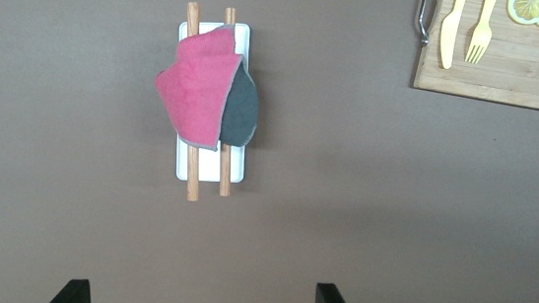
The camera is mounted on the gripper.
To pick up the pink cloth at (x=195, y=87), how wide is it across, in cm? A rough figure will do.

9 centimetres

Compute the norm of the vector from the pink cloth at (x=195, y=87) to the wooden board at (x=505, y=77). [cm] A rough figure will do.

47 centimetres

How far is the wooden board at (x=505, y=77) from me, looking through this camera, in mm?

565 millimetres

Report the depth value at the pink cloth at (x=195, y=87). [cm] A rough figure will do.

46 centimetres

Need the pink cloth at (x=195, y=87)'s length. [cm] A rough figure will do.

13 centimetres

